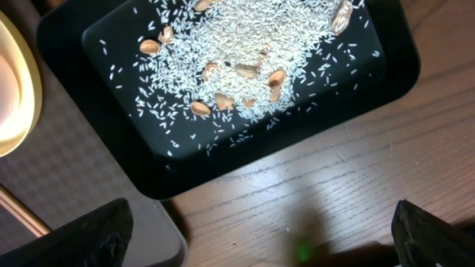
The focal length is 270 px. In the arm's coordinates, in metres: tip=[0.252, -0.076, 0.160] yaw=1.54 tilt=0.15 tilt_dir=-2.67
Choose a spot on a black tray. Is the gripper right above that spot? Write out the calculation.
Black tray: at (93, 18)
Spot straight below the gripper: (272, 111)
Gap right in the image ≈ -0.165 m
Gap up in the image ≈ 0.086 m
Image right, in the arm's axes = (cos(yaw), sin(yaw)) = (cos(1.54), sin(1.54)) = (0.031, 1.000)
Image up, in the arm's axes = (-sin(yaw), cos(yaw)) = (-1.000, 0.031)
Move = gap right * image right + gap up * image up = -0.165 * (0.031, 1.000) + 0.086 * (-1.000, 0.031) = (-0.091, -0.162) m
Target = tip + move = (0.252, -0.076) + (-0.091, -0.162) = (0.161, -0.238) m
Distance to move = sqrt((-0.091)^2 + (-0.162)^2) = 0.186 m
Lined up (within 0.02 m)? 0.186 >= 0.02, so no
